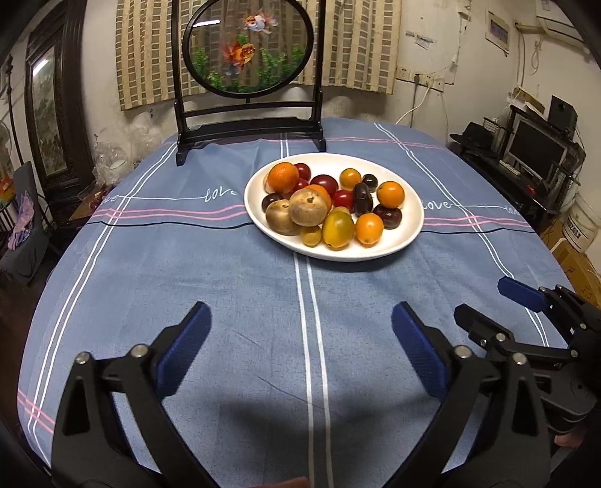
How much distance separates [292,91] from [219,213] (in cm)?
97.7

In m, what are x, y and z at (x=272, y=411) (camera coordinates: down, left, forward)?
(0.136, 0.021, 0.143)

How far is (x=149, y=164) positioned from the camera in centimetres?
43.9

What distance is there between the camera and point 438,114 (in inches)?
42.04

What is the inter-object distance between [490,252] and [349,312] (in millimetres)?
264

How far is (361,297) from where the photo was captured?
0.748ft

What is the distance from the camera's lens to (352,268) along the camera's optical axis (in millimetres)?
254

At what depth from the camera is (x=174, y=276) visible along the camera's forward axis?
234mm

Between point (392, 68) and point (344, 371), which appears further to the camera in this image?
point (392, 68)

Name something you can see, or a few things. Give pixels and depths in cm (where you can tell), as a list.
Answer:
- monitor (537, 149)
- round goldfish screen (247, 49): 37.9 cm
- blue tablecloth (225, 282): 23.5 cm
- white plate (409, 240): 24.3 cm

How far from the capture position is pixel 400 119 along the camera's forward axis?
1084mm

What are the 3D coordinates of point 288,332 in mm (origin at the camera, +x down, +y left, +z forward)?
(85, 11, 199)

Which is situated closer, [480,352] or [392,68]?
[480,352]

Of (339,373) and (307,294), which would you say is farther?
(307,294)

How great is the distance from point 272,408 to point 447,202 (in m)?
0.416

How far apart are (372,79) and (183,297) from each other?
1.154 metres

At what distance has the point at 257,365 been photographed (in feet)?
0.564

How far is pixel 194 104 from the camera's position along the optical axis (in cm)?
97.4
